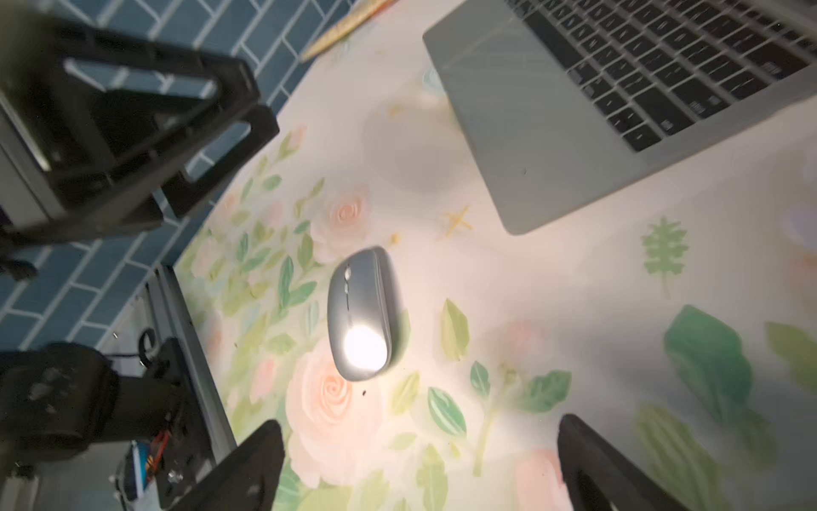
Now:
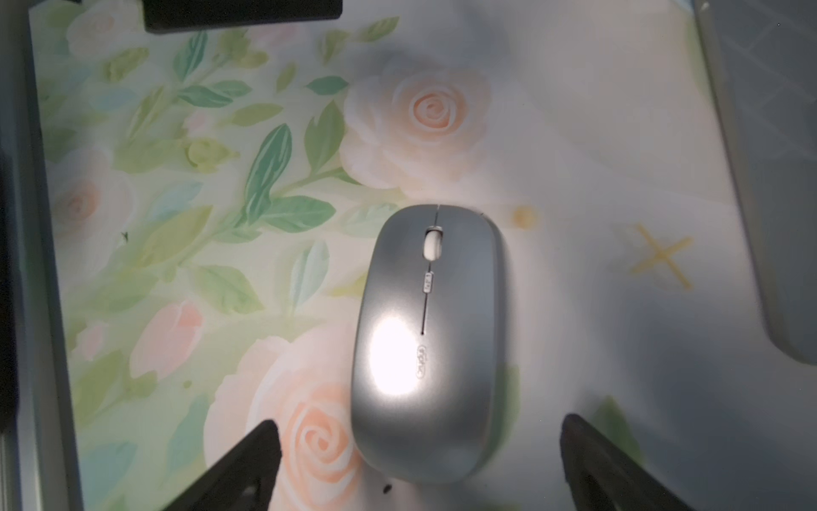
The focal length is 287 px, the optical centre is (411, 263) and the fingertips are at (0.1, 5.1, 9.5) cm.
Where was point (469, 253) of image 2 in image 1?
[365, 267]
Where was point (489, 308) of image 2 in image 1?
[376, 286]
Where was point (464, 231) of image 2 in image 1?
[361, 259]
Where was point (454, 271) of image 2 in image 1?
[360, 278]
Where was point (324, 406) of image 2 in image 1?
[331, 372]
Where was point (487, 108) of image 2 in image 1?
[370, 196]
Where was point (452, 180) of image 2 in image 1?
[362, 239]
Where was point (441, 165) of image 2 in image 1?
[356, 234]
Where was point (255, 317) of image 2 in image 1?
[295, 349]
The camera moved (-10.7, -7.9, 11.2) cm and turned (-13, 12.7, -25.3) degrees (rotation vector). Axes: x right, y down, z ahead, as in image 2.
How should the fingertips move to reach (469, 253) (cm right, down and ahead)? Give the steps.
Same point in image 1: (365, 267)
Lens distortion: small
Without the rotation = (365, 267) rotated by (13, -12.7, 25.3) degrees = (314, 164)
Shift in x = 314 − 469 = -155 px
Pixels from centre = 314 − 411 = -97 px
Depth = (focal length × move right − pixels from centre × move ahead) / shift = (287 × (-10.7) − (-97) × 11.2) / (-155) = (-3070.9 − (-1086.4)) / (-155) = -1984.5 / (-155) = 12.8 cm
Right of the camera = (x − centre x) × depth / focal length = (469 − 411) × 12.8 / 287 = 2.6 cm
Down from the camera = (y − centre y) × depth / focal length = (253 − 263) × 12.8 / 287 = -0.4 cm
Offset = (right, down, depth) − fingertips = (2.6, -0.4, 12.8) − (0.1, 5.1, 9.5) = (2.5, -5.5, 3.3) cm
Would closing now pinch that exact spot? no
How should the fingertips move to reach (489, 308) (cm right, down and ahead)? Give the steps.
Same point in image 1: (376, 286)
Lens distortion: small
Without the rotation = (376, 286) rotated by (13, -12.7, 25.3) degrees = (317, 189)
Shift in x = 317 − 489 = -172 px
Pixels from centre = 317 − 411 = -94 px
Depth = (focal length × move right − pixels from centre × move ahead) / shift = (287 × (-10.7) − (-94) × 11.2) / (-172) = (-3070.9 − (-1052.8)) / (-172) = -2018.1 / (-172) = 11.7 cm
Right of the camera = (x − centre x) × depth / focal length = (489 − 411) × 11.7 / 287 = 3.2 cm
Down from the camera = (y − centre y) × depth / focal length = (308 − 263) × 11.7 / 287 = 1.8 cm
Offset = (right, down, depth) − fingertips = (3.2, 1.8, 11.7) − (0.1, 5.1, 9.5) = (3.1, -3.3, 2.2) cm
Would closing now pinch that exact spot? no
